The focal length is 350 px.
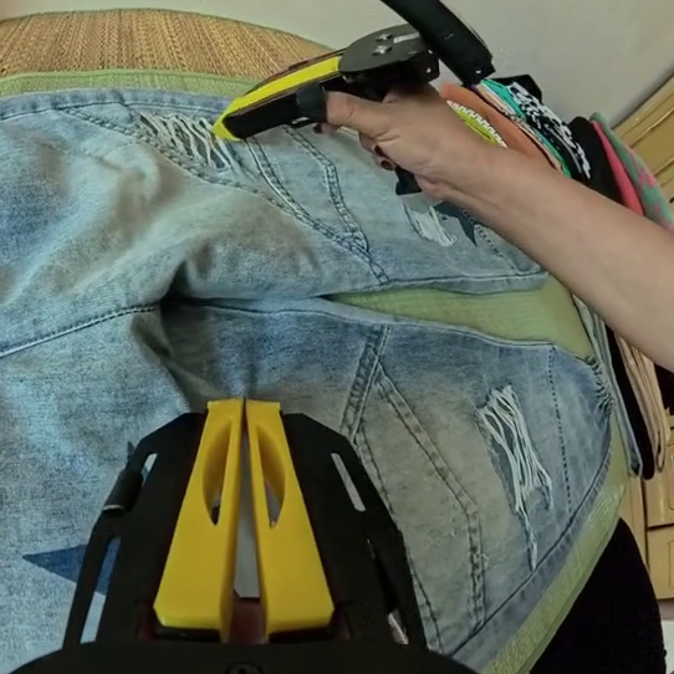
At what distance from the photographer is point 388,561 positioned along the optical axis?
0.225 ft

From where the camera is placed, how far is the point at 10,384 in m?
0.11

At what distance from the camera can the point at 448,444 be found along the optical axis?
0.25 meters

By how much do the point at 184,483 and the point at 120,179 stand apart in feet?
0.72

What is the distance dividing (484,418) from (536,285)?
0.34m

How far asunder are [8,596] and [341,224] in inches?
12.99

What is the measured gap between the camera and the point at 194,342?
181 mm

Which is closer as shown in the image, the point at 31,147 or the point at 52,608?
the point at 52,608

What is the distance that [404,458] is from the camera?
22.5 cm

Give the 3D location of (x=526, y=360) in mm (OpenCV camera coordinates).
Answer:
(220, 17, 387)

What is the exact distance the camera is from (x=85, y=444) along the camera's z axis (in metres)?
0.12

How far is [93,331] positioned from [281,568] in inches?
5.17

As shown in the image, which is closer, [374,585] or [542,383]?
[374,585]

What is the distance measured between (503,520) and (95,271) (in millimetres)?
334

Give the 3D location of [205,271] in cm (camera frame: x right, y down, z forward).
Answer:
(-6.7, -3.6, 17.6)

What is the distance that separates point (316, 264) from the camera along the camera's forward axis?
24.0 cm

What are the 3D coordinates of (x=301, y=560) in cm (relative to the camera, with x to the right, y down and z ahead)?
(-0.6, 4.6, 6.4)

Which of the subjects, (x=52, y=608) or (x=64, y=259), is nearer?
(x=52, y=608)

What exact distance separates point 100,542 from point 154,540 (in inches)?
0.54

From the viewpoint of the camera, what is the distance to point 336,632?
0.05m

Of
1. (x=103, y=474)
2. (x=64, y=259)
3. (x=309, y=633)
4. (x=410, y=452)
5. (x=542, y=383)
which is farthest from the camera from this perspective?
(x=542, y=383)

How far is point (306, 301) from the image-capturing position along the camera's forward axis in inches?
9.10

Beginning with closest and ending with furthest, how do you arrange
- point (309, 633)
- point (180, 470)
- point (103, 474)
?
1. point (309, 633)
2. point (180, 470)
3. point (103, 474)
